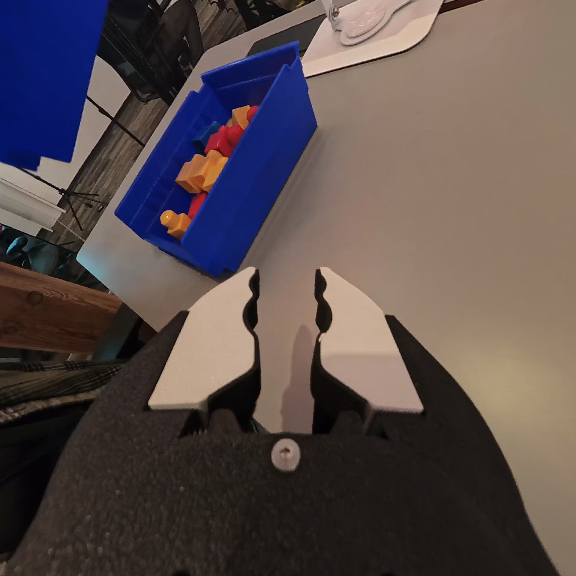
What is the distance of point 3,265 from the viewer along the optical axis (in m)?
0.675

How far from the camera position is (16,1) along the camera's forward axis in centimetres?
18.3

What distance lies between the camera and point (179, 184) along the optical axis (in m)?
0.426

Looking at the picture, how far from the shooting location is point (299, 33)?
0.511 m

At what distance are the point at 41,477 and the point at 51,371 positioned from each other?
122 millimetres

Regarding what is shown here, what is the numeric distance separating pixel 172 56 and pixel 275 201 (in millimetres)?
2503

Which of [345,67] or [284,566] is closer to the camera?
[284,566]

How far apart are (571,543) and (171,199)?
1.816 ft

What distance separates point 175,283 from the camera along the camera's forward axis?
1.346 feet

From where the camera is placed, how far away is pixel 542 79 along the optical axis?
9.29 inches

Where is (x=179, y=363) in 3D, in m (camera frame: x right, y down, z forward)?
(-0.032, 0.023, 0.072)

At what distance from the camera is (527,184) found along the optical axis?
211 millimetres

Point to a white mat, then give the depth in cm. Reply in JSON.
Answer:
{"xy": [370, 46], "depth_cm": 37.5}

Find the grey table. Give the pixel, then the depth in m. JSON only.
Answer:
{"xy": [436, 218], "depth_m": 0.239}

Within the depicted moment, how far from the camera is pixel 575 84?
22.0 cm

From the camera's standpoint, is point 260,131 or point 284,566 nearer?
point 284,566

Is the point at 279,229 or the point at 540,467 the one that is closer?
the point at 540,467

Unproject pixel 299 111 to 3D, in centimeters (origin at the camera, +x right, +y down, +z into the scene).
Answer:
(1.5, -24.0, 32.9)

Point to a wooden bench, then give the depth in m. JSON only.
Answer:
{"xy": [46, 308], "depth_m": 0.675}

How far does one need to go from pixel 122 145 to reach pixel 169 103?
10.340ft
